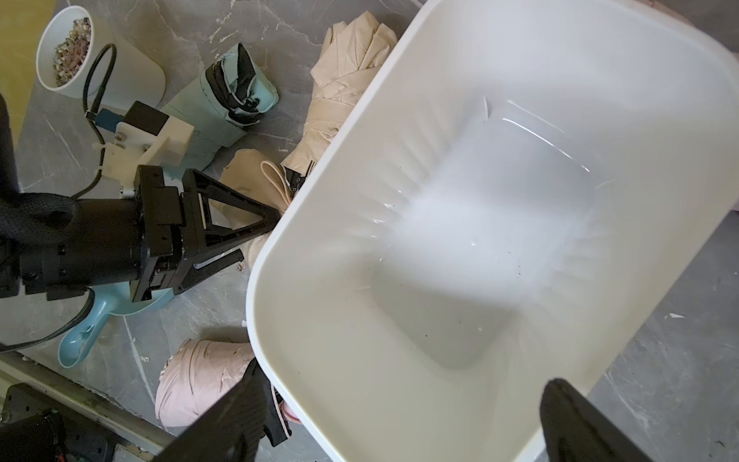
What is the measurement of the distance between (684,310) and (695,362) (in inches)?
1.36

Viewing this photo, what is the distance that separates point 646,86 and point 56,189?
0.70m

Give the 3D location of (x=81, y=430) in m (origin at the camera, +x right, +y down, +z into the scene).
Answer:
(-0.336, 0.217, 0.411)

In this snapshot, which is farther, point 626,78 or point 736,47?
point 736,47

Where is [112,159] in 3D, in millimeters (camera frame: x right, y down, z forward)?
(-201, -53, 264)

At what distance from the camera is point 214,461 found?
7.9 cm

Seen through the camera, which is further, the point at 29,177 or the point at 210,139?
the point at 29,177

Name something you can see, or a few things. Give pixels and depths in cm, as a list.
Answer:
- beige umbrella (242, 170): 31.5 cm
- storage box (617, 55): 15.1 cm

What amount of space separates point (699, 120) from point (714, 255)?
0.487 feet

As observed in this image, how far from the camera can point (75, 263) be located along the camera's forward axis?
220 millimetres

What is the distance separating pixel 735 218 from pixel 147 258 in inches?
16.62

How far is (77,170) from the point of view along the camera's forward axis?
49.5cm

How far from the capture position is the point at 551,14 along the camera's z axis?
15.7 centimetres

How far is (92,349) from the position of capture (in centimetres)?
44.5

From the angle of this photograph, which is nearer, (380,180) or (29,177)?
(380,180)

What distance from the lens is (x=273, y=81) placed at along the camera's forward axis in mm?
380

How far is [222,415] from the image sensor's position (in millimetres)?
83

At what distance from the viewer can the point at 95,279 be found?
232 mm
